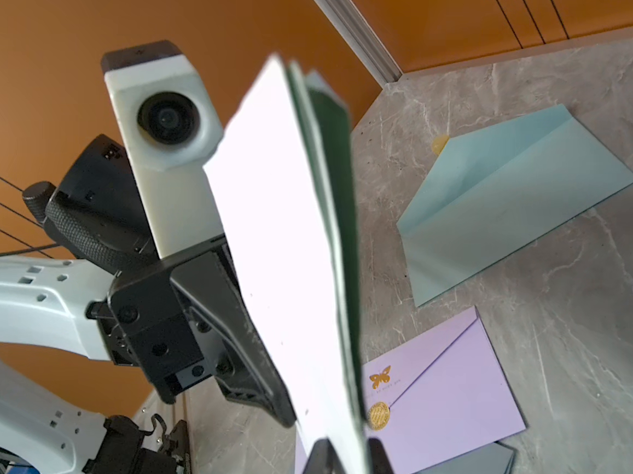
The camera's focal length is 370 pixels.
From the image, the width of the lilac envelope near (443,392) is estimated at ten centimetres.
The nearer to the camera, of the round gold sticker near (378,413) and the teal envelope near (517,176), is the round gold sticker.
